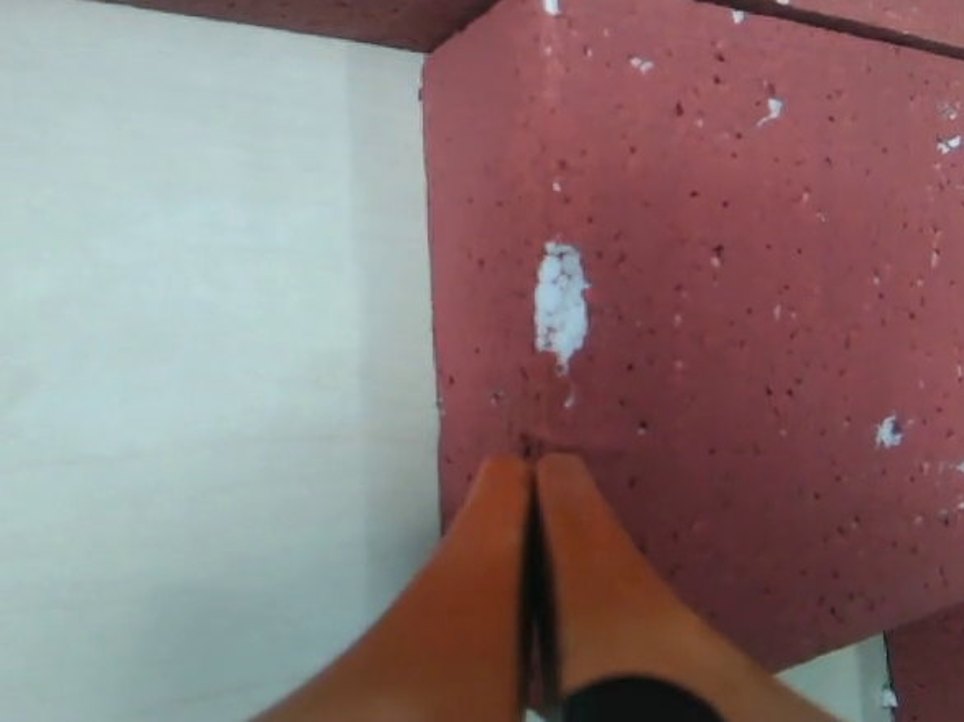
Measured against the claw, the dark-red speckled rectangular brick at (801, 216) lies right.
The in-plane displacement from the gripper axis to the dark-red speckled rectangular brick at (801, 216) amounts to 48 millimetres right and 36 millimetres up.
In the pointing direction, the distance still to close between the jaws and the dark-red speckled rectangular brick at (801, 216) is 39 millimetres.
